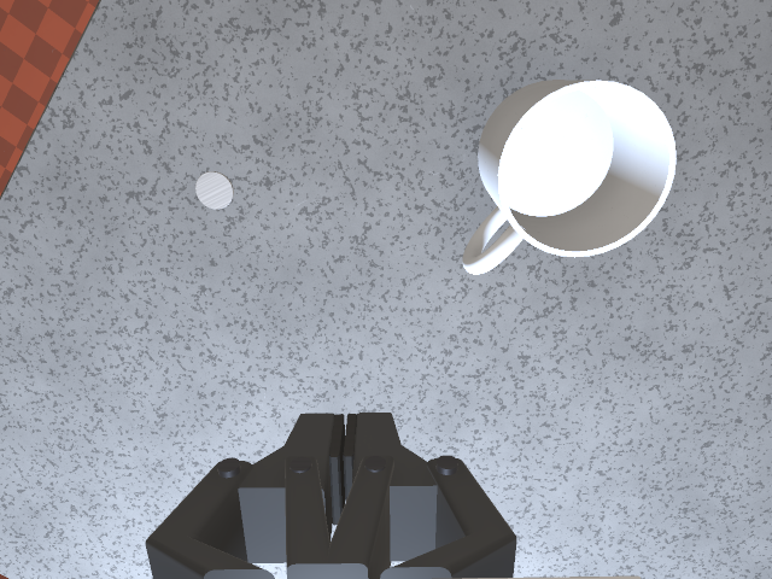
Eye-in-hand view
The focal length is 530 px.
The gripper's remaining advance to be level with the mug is 208 millimetres.
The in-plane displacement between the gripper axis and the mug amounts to 123 millimetres right and 42 millimetres up.
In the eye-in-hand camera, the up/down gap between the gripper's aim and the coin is 27 millimetres up.
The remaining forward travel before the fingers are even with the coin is 220 millimetres.
